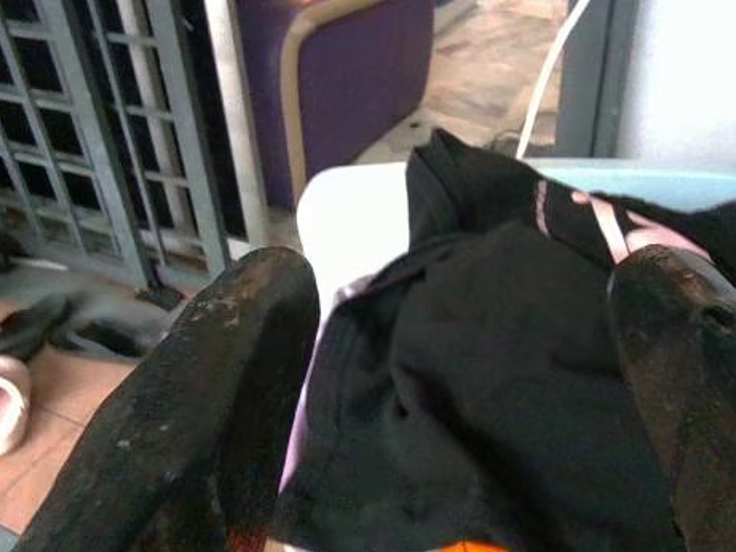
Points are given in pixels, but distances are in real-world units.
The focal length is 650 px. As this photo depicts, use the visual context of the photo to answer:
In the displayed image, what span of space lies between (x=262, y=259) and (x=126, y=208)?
121.6 centimetres

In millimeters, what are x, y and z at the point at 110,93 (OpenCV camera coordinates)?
(-440, -316, 1136)

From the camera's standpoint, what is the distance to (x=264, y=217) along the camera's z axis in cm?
131.0

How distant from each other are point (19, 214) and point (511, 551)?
1.44 meters

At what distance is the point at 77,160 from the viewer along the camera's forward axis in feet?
4.03

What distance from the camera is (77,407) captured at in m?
1.13

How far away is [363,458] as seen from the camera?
293 mm

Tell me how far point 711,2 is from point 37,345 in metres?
1.19

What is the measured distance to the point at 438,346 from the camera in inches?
11.26

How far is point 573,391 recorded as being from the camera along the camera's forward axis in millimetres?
239

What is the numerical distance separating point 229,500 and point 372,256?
41.3 centimetres

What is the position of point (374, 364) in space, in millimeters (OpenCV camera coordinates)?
(4, 42, 310)

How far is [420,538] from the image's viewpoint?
0.839 ft

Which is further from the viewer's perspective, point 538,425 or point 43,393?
point 43,393

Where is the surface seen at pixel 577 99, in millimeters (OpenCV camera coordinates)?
(255, -215, 761)

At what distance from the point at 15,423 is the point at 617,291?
1.16m

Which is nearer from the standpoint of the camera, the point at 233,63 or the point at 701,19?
the point at 701,19

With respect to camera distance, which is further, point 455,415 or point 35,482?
point 35,482

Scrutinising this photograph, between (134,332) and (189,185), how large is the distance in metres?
0.30

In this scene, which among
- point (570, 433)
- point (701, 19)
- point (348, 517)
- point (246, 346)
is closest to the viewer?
point (246, 346)

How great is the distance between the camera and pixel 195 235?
1256 millimetres

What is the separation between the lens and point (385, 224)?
46.5 centimetres

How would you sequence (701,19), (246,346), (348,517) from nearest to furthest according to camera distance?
(246,346)
(348,517)
(701,19)
